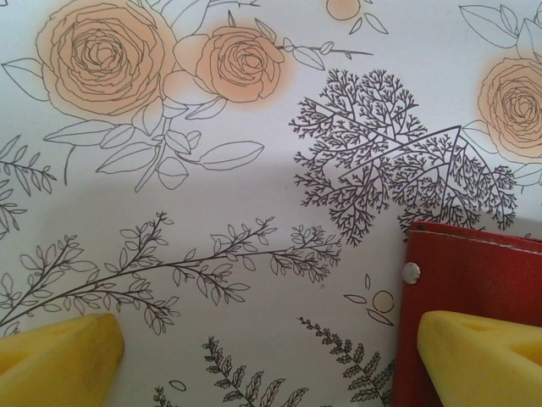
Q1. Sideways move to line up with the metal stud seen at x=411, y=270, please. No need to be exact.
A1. Estimate: 4 cm right.

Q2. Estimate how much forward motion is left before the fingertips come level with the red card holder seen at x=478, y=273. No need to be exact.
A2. Approx. 1 cm.

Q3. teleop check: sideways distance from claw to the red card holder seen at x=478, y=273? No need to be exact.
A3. Looks like 6 cm right.

